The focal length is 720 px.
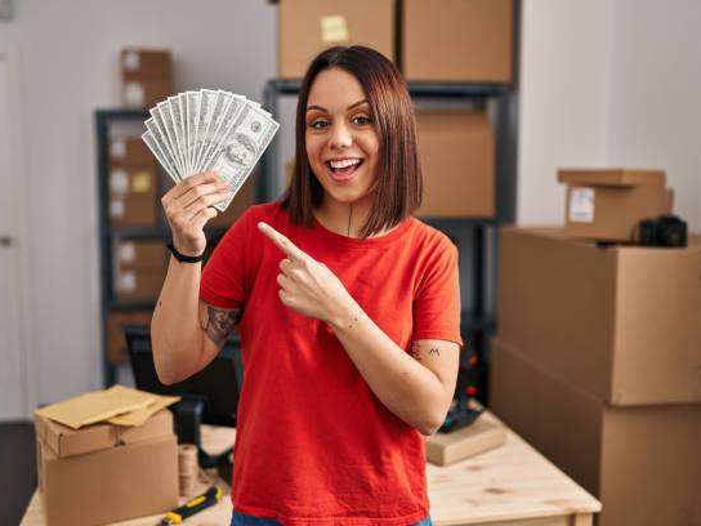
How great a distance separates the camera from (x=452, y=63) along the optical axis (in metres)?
2.90

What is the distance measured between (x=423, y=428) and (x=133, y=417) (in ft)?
2.16

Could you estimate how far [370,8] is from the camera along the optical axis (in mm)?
2798

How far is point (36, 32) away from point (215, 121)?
3568 millimetres

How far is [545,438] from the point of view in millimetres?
2255

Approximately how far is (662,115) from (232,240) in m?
1.93

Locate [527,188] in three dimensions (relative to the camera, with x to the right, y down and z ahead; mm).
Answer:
(724, -303, 2940)

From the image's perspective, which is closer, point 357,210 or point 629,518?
point 357,210

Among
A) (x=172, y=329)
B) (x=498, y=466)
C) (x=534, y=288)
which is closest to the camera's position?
(x=172, y=329)

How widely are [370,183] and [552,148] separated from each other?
2.07m

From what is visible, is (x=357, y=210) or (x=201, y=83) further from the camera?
(x=201, y=83)

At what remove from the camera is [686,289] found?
181 cm

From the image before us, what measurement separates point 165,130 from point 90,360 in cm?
357

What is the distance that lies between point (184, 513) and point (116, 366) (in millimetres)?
2730

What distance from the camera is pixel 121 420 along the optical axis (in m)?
1.38

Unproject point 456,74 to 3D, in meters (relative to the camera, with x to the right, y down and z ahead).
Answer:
(0.43, -0.77, 2.91)

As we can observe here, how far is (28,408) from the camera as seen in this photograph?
428cm

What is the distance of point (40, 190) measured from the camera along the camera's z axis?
4158mm

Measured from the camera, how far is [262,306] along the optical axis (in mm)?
1030

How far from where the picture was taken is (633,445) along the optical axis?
1897 millimetres

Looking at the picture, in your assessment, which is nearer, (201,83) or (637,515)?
(637,515)

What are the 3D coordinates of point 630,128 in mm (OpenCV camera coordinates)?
(1050, -505, 2701)

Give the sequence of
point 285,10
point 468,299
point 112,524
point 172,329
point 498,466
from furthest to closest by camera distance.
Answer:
point 468,299, point 285,10, point 498,466, point 112,524, point 172,329
